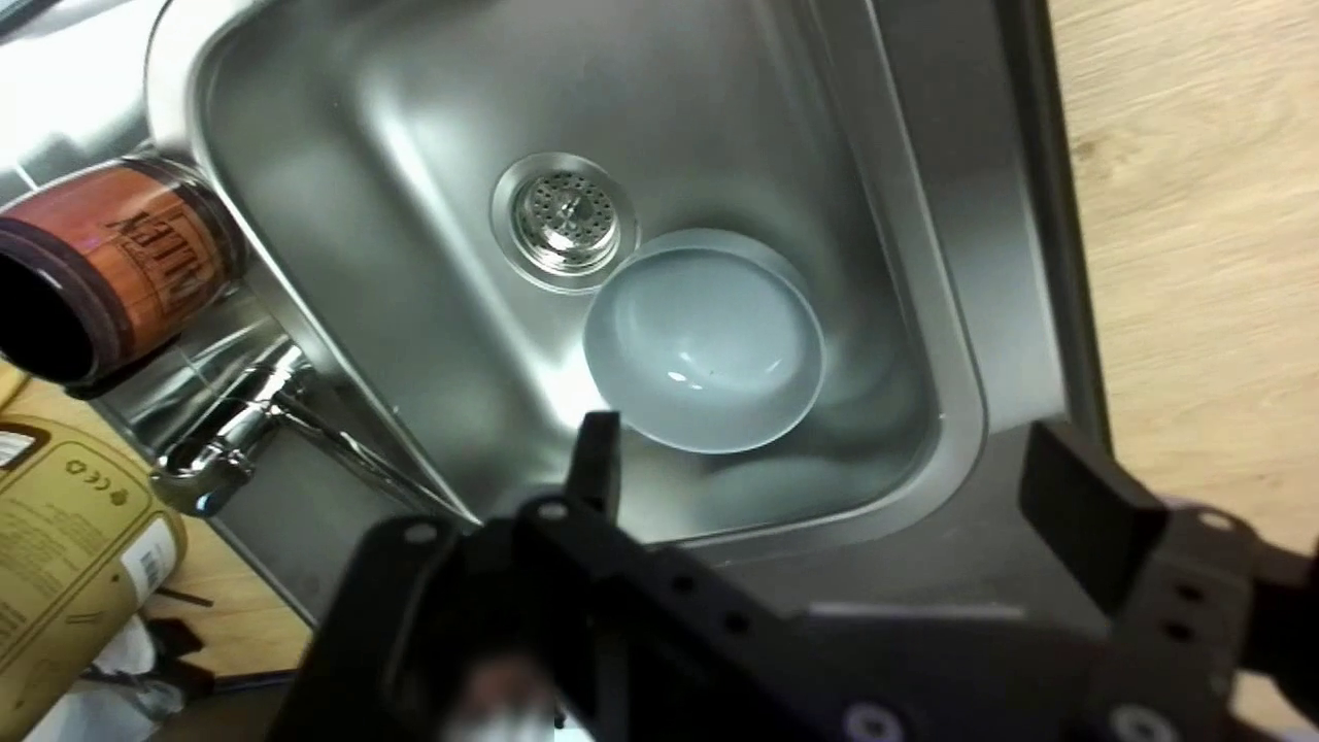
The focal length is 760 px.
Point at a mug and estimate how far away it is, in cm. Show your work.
Position in the image: (155, 246)
Opposite edges: (47, 185), (160, 350)
Apparent size = √((160 − 47)² + (350 − 185)²) = 200 px
True size ≈ 10.3 cm
Distance = focal length × true size / apparent size = 760 × 10.3 / 200 = 39.1 cm
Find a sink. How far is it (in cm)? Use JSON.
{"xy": [702, 114], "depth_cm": 49.7}
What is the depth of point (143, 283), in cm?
38.8
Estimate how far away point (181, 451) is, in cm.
44.3
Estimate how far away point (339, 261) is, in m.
0.52
